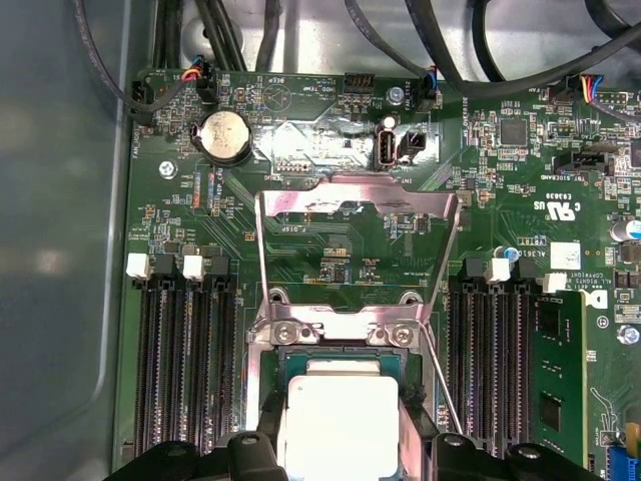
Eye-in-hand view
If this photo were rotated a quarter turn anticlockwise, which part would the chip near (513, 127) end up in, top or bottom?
top
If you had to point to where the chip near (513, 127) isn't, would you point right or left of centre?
left
